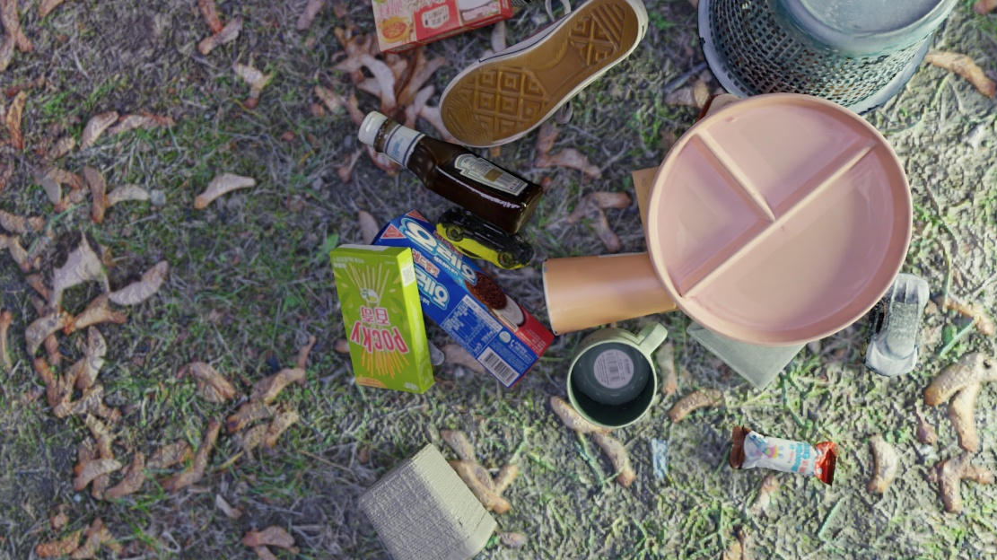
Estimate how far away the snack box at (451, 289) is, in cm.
84.8
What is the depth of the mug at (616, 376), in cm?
80.7
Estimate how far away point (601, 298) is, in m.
0.78
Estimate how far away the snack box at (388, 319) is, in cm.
84.7
